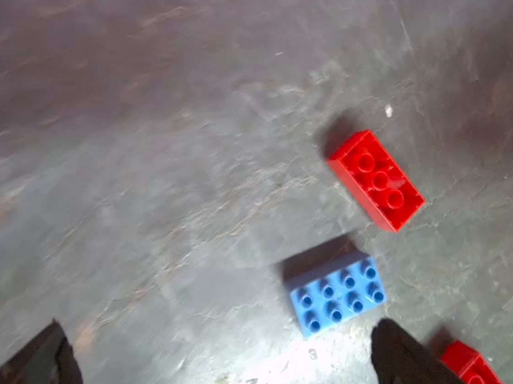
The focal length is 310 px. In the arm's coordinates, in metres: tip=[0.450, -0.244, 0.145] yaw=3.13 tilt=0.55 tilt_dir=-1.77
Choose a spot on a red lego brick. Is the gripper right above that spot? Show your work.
Red lego brick: pixel (362, 164)
Where the gripper would land: (199, 249)
Error right in the image ~ 0.116 m
Error up in the image ~ 0.057 m
Image right, in the arm's axes = (cos(yaw), sin(yaw)) = (cos(3.13), sin(3.13)) = (-1.000, 0.012)
Image up, in the arm's axes = (-sin(yaw), cos(yaw)) = (-0.012, -1.000)
Move = error right * image right + error up * image up = 0.116 * (-1.000, 0.012) + 0.057 * (-0.012, -1.000) = (-0.117, -0.056) m
Goal = tip + move = (0.450, -0.244) + (-0.117, -0.056) = (0.333, -0.300) m
Length of the move = sqrt((-0.117)**2 + (-0.056)**2) = 0.130 m
Lined up (within 0.02 m)? 0.130 >= 0.02, so no
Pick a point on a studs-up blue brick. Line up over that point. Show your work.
Studs-up blue brick: pixel (347, 292)
Where the gripper would land: (199, 249)
Error right in the image ~ 0.101 m
Error up in the image ~ -0.026 m
Image right, in the arm's axes = (cos(yaw), sin(yaw)) = (cos(3.13), sin(3.13)) = (-1.000, 0.012)
Image up, in the arm's axes = (-sin(yaw), cos(yaw)) = (-0.012, -1.000)
Move = error right * image right + error up * image up = 0.101 * (-1.000, 0.012) + (-0.026) * (-0.012, -1.000) = (-0.101, 0.027) m
Goal = tip + move = (0.450, -0.244) + (-0.101, 0.027) = (0.349, -0.217) m
Length of the move = sqrt((-0.101)**2 + 0.027**2) = 0.105 m
Lined up to begin with (within 0.02 m)? 0.105 >= 0.02, so no
